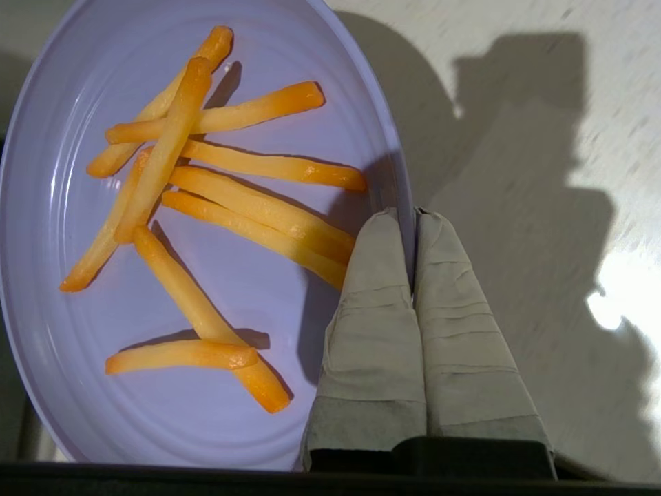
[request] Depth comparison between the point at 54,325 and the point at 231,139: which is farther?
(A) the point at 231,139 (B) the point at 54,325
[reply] B
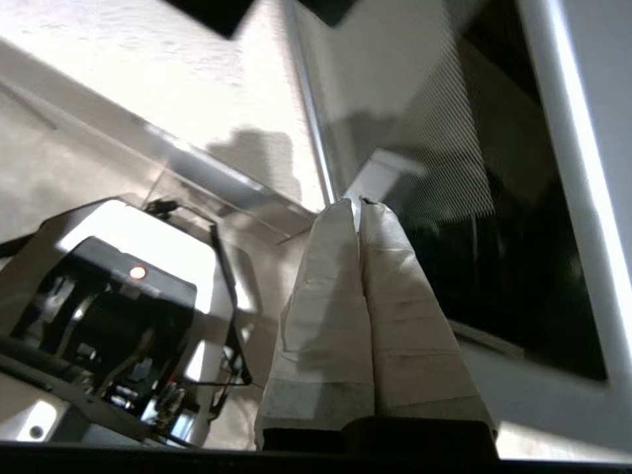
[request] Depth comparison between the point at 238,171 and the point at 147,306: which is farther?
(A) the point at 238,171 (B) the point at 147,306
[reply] B
